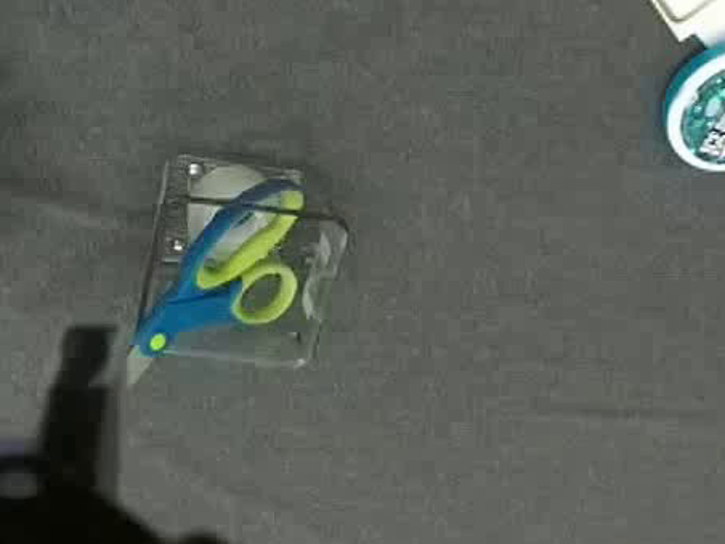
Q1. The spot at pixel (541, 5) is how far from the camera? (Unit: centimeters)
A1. The spot at pixel (541, 5) sits about 66.2 centimeters away.

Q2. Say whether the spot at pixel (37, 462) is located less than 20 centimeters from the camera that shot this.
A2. Yep.

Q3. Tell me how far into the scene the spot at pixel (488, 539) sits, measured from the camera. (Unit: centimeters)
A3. Depth: 89.3 centimeters.

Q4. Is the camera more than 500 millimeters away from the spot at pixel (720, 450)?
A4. Yep.

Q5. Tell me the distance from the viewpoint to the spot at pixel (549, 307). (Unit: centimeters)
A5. I'd estimate 78.0 centimeters.

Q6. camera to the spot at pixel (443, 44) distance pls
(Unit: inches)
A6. Depth: 26.1 inches.

